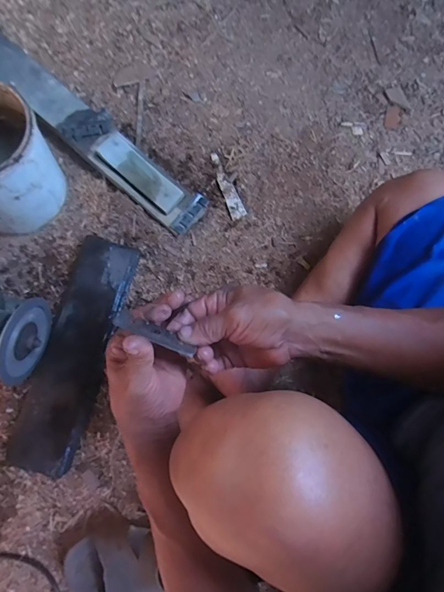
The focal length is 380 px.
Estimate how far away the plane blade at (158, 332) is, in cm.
36.4
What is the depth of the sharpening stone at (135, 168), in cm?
68.9
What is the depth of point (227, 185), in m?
0.727
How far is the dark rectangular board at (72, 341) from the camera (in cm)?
62.5
